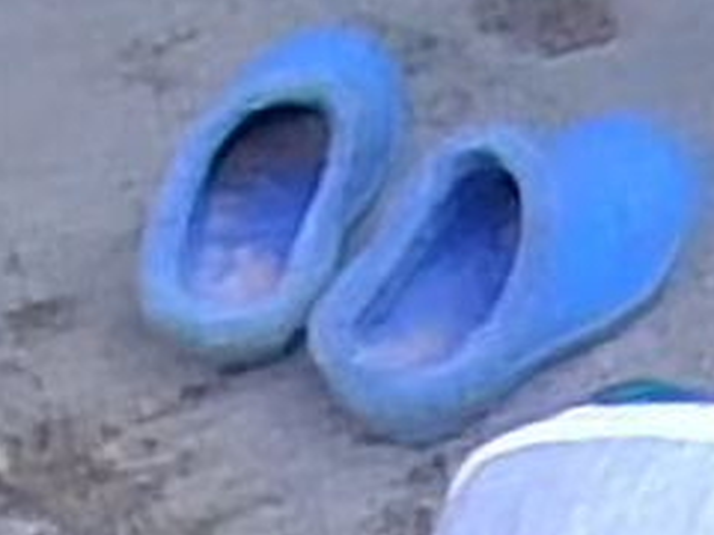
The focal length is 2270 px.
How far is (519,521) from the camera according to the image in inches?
16.61

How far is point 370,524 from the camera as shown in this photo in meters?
1.027

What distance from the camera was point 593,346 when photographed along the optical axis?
3.583 ft

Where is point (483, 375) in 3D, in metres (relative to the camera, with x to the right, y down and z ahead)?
(0.058, 0.050, 1.056)

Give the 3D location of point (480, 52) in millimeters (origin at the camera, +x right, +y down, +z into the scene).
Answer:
(71, -124, 1321)

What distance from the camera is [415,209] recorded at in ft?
3.649

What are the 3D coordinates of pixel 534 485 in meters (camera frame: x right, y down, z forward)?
(0.033, 0.041, 0.426)

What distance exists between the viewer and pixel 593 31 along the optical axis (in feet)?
4.364

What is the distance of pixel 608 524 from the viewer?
0.408m

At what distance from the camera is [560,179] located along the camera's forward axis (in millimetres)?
1137

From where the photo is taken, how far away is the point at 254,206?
1.141m

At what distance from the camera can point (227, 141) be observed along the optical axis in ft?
3.704
